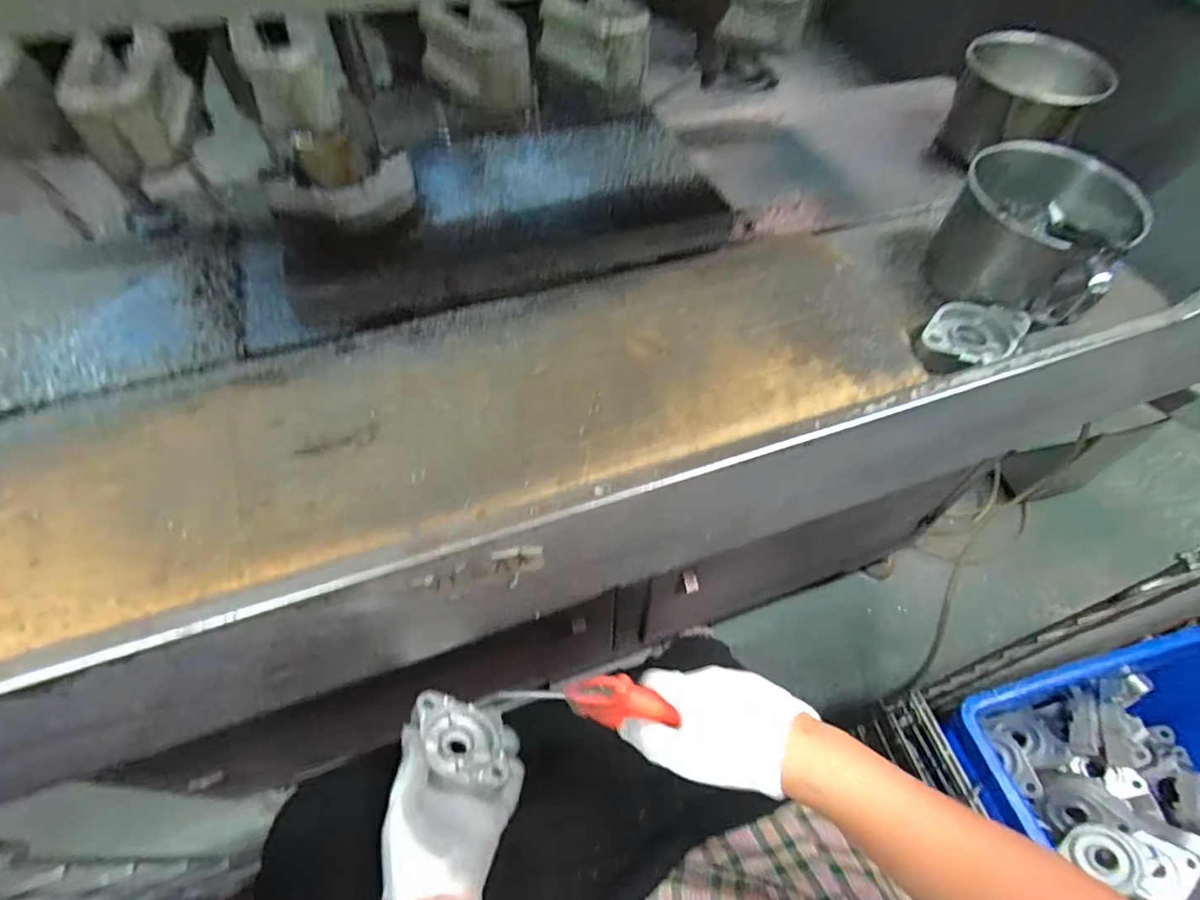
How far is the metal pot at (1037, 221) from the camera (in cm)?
45.6
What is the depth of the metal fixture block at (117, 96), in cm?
21.7
